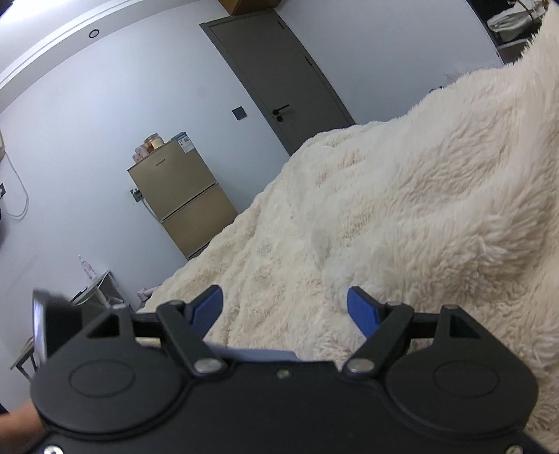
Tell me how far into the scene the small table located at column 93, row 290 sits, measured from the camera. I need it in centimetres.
It's about 102.0 cm away.

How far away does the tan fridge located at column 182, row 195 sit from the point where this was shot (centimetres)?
Roughly 123.1 cm from the viewpoint.

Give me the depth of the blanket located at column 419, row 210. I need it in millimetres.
Maybe 129 mm.

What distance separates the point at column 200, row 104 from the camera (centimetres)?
163.4 cm from the camera.

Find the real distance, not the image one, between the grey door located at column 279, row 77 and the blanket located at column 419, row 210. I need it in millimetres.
It comes to 2115 mm.

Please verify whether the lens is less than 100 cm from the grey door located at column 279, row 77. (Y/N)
N

